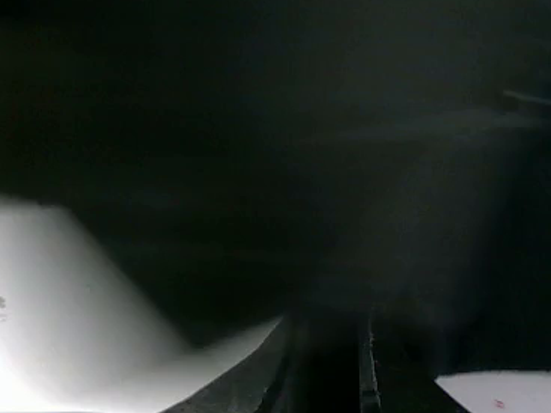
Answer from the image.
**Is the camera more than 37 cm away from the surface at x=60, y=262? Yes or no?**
no

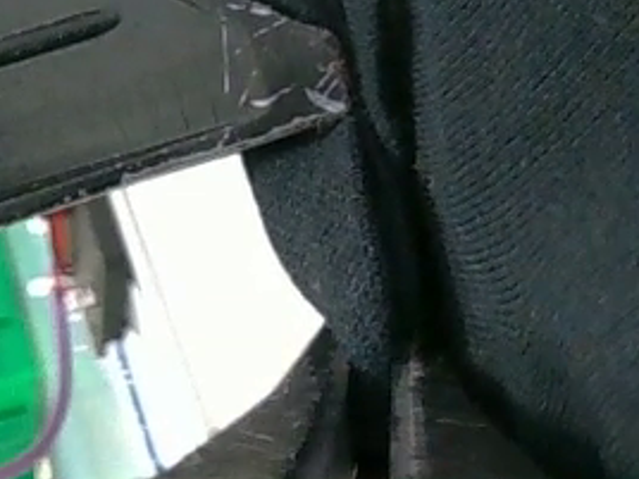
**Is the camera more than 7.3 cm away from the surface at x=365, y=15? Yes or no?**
yes

